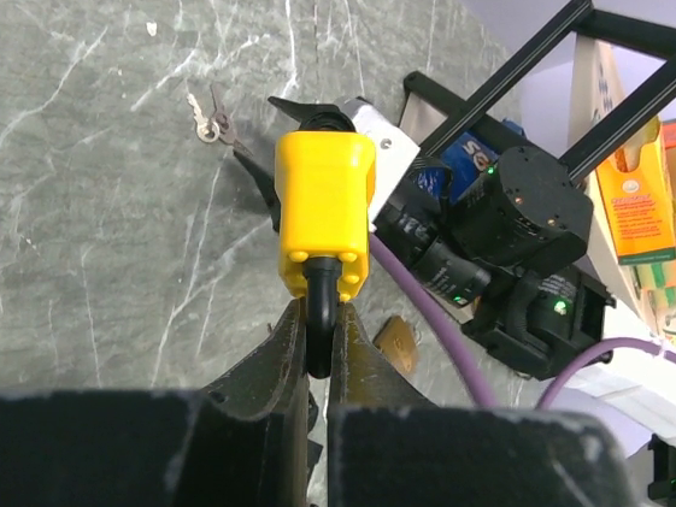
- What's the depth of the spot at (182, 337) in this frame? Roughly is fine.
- 35 centimeters
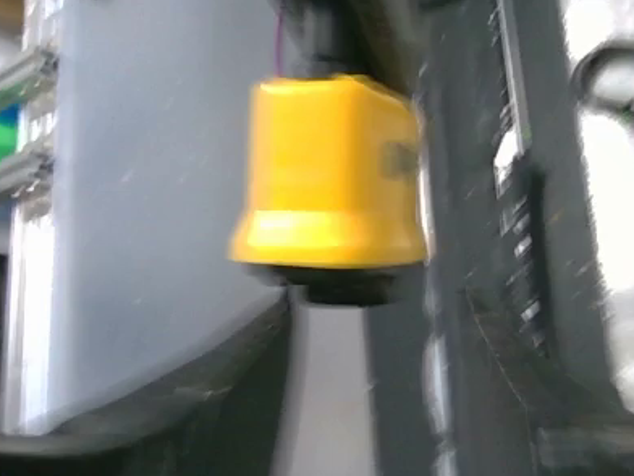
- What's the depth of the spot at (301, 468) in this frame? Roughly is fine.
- 44 centimeters
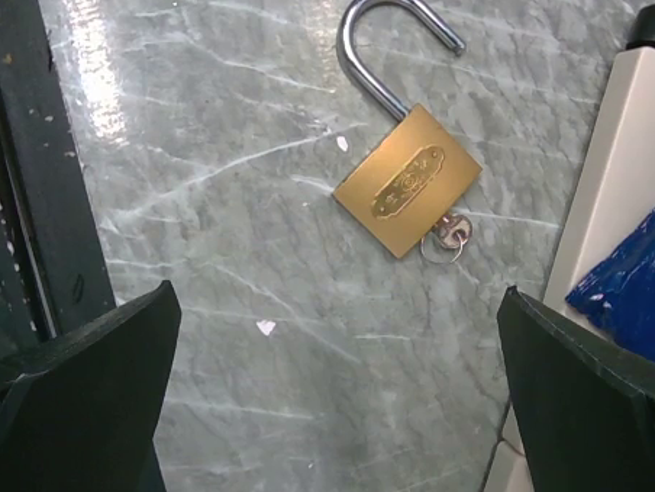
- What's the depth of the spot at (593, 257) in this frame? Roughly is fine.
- 30 centimeters
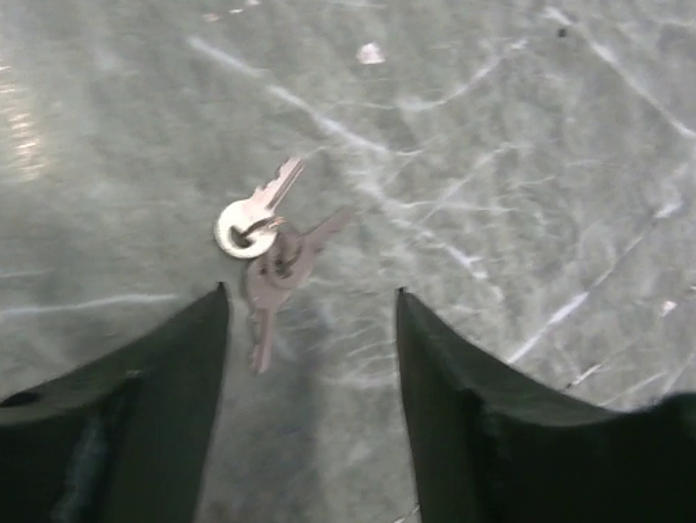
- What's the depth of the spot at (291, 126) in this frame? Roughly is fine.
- 18 centimeters
